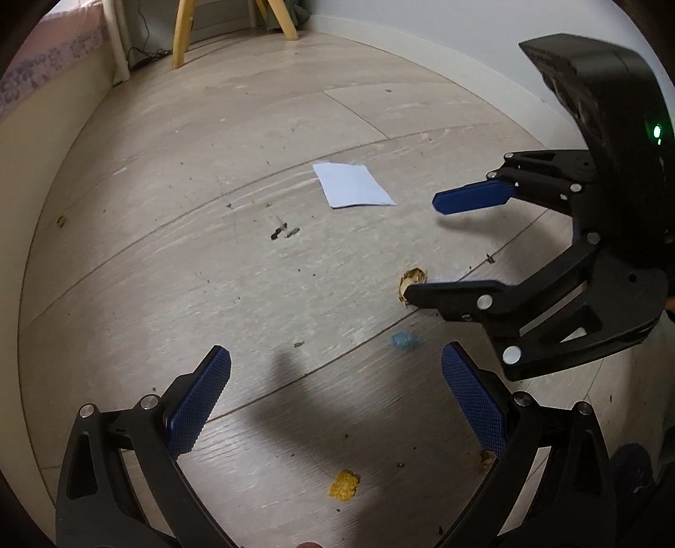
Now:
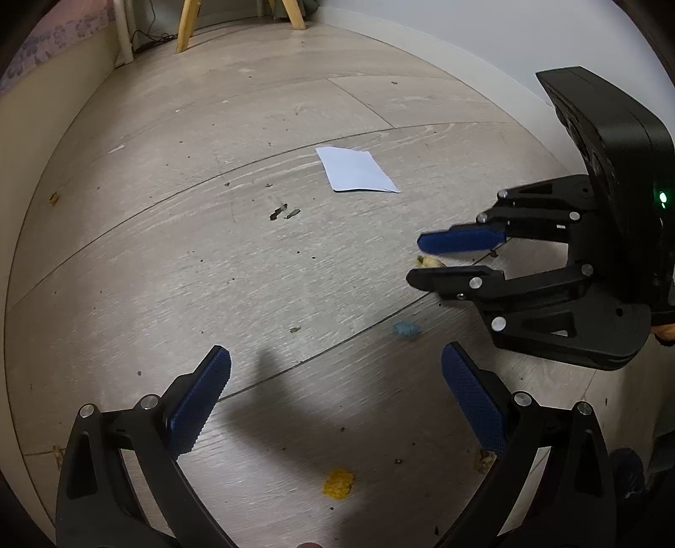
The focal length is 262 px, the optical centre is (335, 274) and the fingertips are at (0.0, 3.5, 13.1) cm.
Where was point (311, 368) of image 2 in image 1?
[315, 380]
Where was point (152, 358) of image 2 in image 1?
[167, 374]
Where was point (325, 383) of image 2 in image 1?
[329, 393]
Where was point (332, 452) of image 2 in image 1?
[337, 458]
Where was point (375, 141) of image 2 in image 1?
[371, 153]
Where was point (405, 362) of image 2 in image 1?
[403, 371]
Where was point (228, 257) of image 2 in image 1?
[233, 278]
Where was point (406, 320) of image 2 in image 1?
[404, 330]
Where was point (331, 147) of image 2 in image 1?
[327, 163]
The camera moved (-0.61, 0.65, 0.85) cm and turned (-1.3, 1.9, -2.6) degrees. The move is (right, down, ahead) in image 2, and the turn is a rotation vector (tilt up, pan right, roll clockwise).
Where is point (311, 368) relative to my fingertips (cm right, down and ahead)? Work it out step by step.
Same point in image 1: (315, 380)
Lens distortion: small
Without the rotation = (315, 380) rotated by (1.3, -1.9, 2.6) degrees = (302, 372)
Parallax in x = 302 − 311 = -9 px, too small to triangulate
Estimated depth ≈ 13.9 cm
Right of the camera ≈ -1.3 cm
Down from the camera ≈ 5.3 cm
Offset = (right, down, depth) − fingertips = (-1.3, 5.3, 13.9) − (0.0, 3.5, 13.1) = (-1.3, 1.8, 0.8) cm
Between the fingers? no
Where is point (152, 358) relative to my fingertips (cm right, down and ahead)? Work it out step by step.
Same point in image 1: (167, 374)
Lens distortion: too large to triangulate
Estimated depth ≈ 12.9 cm
Right of the camera ≈ -11.5 cm
Down from the camera ≈ 5.3 cm
Offset = (right, down, depth) − fingertips = (-11.5, 5.3, 12.9) − (0.0, 3.5, 13.1) = (-11.5, 1.8, -0.2) cm
Between the fingers? no
